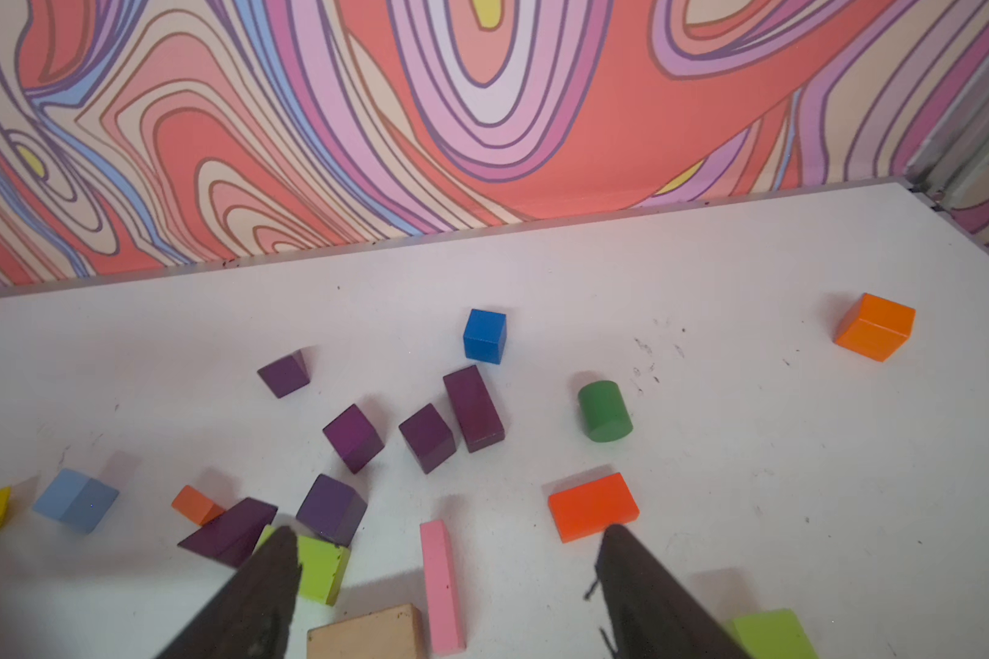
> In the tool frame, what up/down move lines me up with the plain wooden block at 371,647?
down 16.0cm
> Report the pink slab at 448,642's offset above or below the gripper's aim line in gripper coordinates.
down 15.6cm
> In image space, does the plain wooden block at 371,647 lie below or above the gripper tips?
below
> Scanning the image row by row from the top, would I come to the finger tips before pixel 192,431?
no
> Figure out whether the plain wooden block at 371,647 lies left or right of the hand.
left
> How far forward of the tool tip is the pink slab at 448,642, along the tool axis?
6.1cm
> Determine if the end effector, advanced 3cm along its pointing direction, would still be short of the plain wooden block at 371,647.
yes
